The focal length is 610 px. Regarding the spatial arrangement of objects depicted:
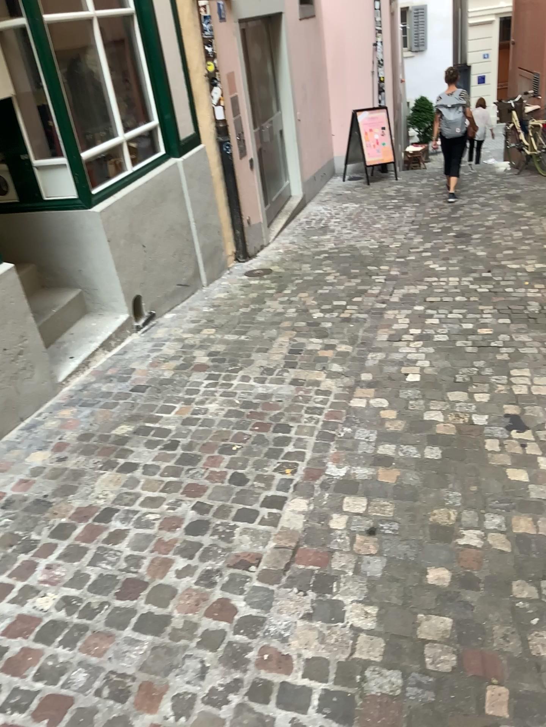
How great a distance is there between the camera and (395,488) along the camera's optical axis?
2.40m

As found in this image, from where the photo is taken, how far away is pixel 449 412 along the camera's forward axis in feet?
9.56

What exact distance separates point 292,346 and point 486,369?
117cm

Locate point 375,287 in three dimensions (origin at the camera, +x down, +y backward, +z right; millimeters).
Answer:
(-557, -4906, 839)

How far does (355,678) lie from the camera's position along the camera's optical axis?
5.37 feet

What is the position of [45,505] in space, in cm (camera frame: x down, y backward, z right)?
(61, -245, -91)

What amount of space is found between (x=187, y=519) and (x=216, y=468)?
348 millimetres

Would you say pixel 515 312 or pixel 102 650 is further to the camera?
pixel 515 312

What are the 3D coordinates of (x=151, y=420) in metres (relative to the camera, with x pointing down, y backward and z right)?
(0.33, -3.06, -0.61)

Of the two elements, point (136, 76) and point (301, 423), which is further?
point (136, 76)

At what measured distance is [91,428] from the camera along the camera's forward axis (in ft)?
9.90

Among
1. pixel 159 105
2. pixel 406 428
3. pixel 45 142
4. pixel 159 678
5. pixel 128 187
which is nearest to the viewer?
pixel 159 678

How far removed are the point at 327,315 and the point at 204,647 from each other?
290cm

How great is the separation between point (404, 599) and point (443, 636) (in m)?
0.17

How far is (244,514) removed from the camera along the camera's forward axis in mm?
2328

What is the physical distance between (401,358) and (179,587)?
204 cm

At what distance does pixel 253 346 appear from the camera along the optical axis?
12.7 ft

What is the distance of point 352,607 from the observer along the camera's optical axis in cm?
186

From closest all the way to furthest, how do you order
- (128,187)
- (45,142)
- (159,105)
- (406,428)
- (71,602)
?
(71,602) → (406,428) → (45,142) → (128,187) → (159,105)

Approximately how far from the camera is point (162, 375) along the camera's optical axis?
3551 mm

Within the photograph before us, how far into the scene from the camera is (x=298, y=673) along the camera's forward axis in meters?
1.66

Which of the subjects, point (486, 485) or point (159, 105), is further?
point (159, 105)

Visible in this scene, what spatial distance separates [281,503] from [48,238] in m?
2.58
